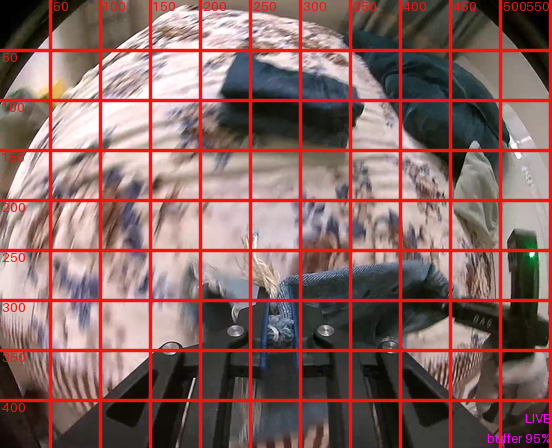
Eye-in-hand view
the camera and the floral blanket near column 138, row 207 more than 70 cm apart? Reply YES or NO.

NO

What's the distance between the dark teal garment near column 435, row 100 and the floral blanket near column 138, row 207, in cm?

93.5

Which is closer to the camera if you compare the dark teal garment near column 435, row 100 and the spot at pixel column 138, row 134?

spot at pixel column 138, row 134

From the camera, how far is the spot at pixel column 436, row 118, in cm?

49.3

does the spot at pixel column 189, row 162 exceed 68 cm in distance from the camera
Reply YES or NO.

NO

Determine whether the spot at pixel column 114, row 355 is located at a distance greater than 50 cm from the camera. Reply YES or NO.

NO

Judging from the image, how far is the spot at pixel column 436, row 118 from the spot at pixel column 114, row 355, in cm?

104.4

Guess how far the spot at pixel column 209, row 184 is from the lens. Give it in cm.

35.2

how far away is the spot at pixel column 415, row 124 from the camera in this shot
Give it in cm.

55.0

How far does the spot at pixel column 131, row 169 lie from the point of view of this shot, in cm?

32.1

